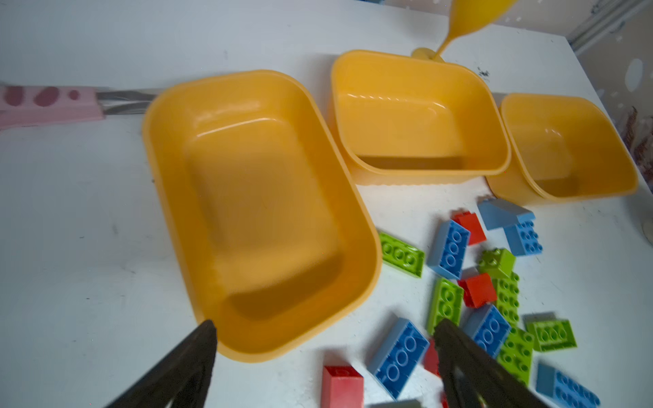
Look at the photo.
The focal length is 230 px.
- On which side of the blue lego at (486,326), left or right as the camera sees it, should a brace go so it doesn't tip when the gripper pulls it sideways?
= left
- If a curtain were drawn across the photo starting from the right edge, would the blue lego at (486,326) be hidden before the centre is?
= yes
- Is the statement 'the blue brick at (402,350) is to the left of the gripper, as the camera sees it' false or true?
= false
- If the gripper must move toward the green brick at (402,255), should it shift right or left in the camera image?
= right
